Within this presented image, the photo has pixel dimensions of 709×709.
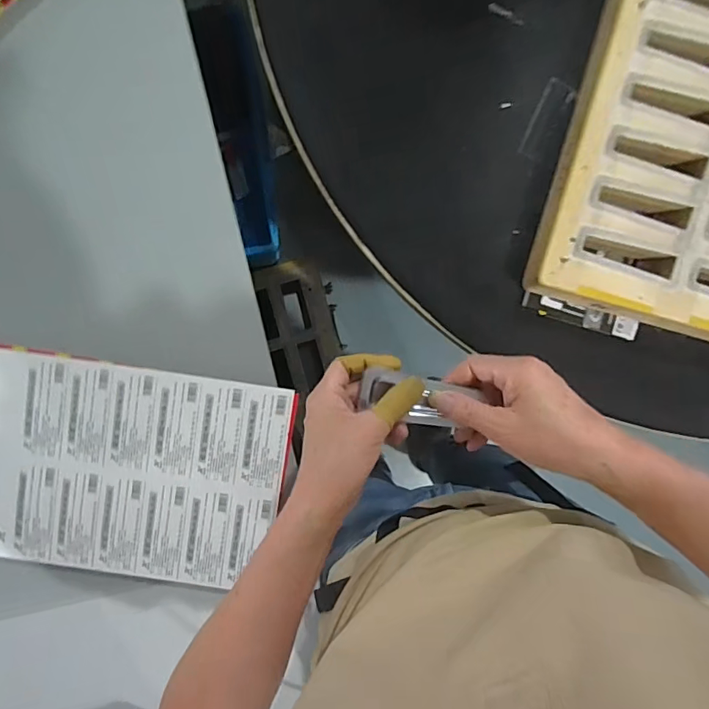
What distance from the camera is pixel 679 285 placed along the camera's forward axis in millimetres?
523

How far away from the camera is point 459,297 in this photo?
54.3cm

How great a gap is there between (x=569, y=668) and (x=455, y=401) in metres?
0.196

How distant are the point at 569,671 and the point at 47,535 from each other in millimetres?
517

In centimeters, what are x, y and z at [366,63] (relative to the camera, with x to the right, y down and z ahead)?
(0.5, -29.0, 52.5)

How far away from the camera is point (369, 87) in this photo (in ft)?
1.728

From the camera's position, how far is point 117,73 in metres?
0.506

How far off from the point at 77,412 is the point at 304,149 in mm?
373

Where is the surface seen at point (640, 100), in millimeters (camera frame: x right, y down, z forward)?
(263, -234, 520)

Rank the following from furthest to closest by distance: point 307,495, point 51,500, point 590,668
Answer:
point 51,500 → point 307,495 → point 590,668

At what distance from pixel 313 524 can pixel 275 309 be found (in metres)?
0.566

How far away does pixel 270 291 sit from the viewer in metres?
0.850

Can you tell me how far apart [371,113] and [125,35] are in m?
0.268

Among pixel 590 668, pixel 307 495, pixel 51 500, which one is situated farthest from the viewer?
pixel 51 500

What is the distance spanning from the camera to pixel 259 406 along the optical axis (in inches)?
20.00

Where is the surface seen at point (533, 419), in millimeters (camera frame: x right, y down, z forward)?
(121, 48, 349)

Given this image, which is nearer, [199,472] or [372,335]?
[199,472]

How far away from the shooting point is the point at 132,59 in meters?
0.508

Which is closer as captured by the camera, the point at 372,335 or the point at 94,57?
the point at 94,57

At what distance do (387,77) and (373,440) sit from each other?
0.383m

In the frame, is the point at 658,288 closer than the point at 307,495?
No

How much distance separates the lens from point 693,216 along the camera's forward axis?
0.526 metres

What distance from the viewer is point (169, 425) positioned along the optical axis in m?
0.497
